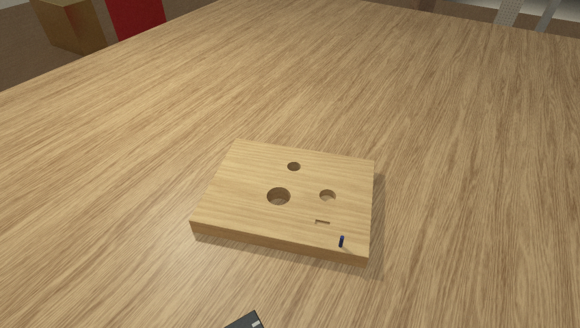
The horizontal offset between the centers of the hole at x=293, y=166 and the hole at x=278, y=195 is 59 millimetres.
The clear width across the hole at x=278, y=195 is 31 millimetres.
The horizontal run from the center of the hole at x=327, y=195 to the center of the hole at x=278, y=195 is 63 millimetres.
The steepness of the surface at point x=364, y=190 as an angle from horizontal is 0°.
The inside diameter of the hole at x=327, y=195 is 22 millimetres.
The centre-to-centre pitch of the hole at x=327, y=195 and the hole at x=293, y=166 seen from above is 69 millimetres.
